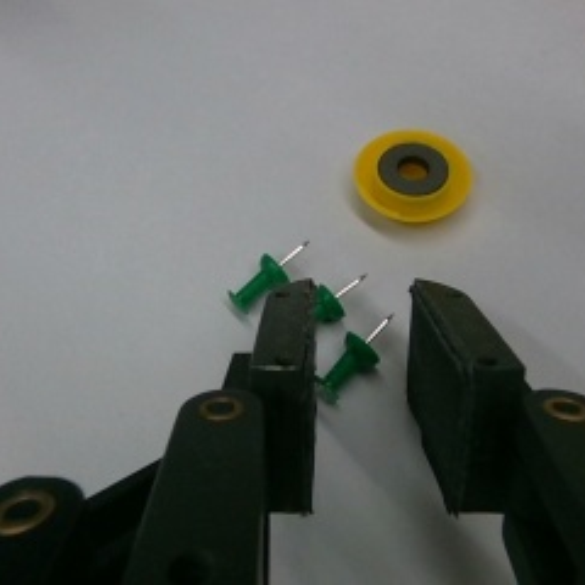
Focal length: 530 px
1.4 cm wide hole, the yellow disc pass or not Answer: Nope
How far do you reckon the yellow disc at [415, 176] is from the green pushpin at [274, 271]? [cm] Use a full sentence. Answer: The direct distance between the yellow disc at [415, 176] and the green pushpin at [274, 271] works out to 4.4 cm.
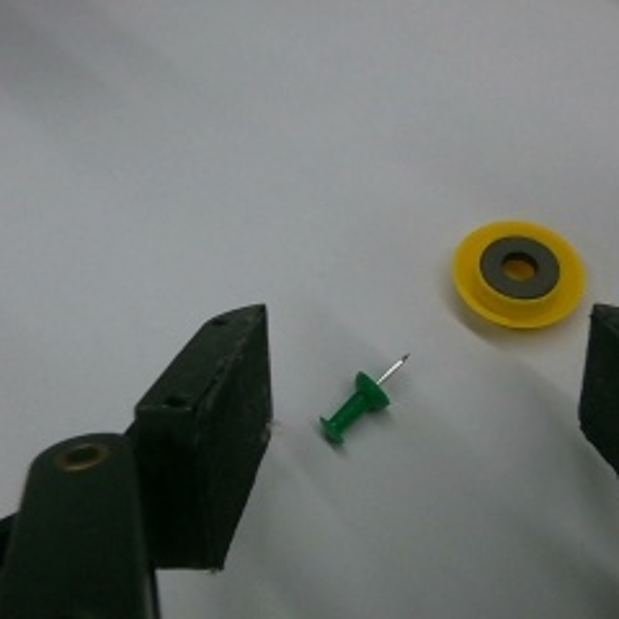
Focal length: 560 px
How far do you reckon the green pushpin at [370, 401] is from the yellow disc at [517, 269]? [cm] Use a full sentence. Answer: The direct distance between the green pushpin at [370, 401] and the yellow disc at [517, 269] works out to 4.5 cm.
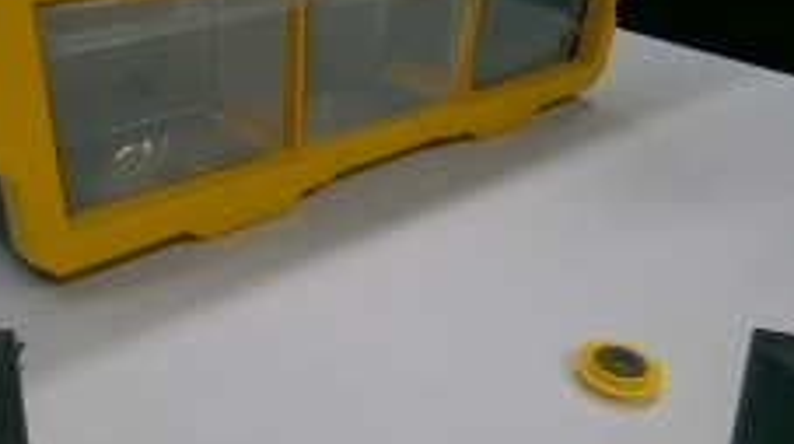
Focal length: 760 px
How far do you reckon the yellow drawer organizer at [166, 54] is from the yellow disc at [620, 372]? [cm] Use a full sentence. Answer: The direct distance between the yellow drawer organizer at [166, 54] and the yellow disc at [620, 372] works out to 20.6 cm.
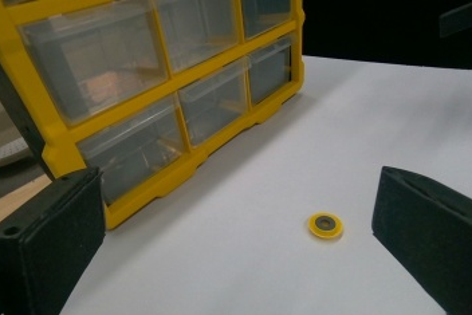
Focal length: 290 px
How far do you reckon the yellow disc at [326, 224] is from the yellow drawer organizer at [144, 77]? [cm] Use a full sentence. Answer: The direct distance between the yellow disc at [326, 224] and the yellow drawer organizer at [144, 77] works out to 22.1 cm.
